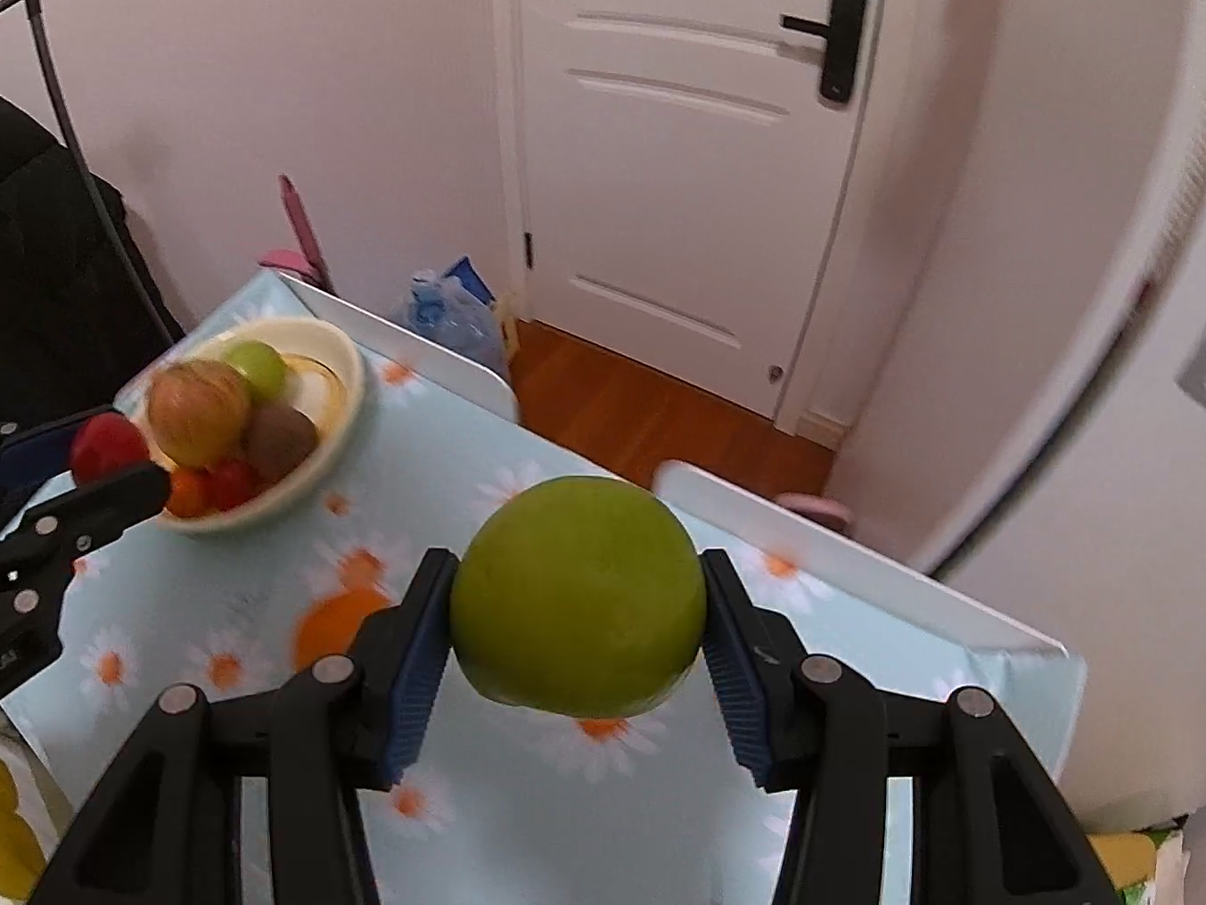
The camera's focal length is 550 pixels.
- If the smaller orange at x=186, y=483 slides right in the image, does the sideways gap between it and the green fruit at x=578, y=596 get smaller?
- yes
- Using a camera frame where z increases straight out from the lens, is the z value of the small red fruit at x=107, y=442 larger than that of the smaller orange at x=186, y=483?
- no
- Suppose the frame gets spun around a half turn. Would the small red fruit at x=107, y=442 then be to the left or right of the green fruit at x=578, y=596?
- right
